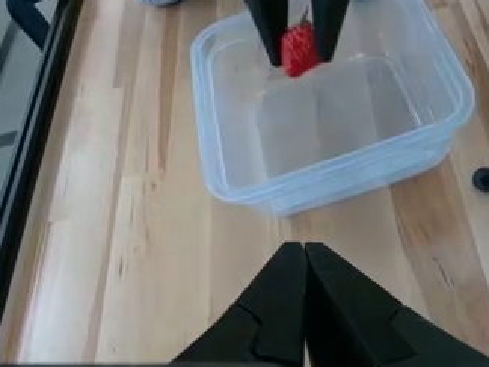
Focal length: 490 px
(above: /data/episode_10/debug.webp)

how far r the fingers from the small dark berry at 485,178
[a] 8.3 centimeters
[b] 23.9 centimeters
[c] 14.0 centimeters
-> b
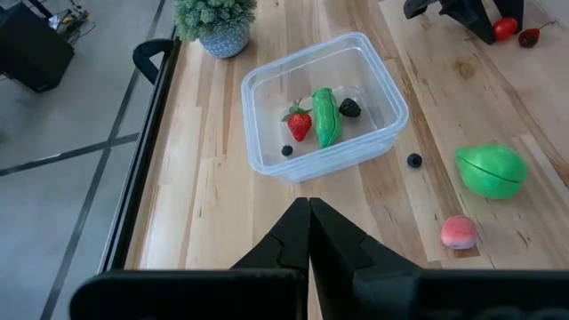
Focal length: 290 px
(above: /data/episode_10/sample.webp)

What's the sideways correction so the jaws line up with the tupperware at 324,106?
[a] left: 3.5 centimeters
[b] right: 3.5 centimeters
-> b
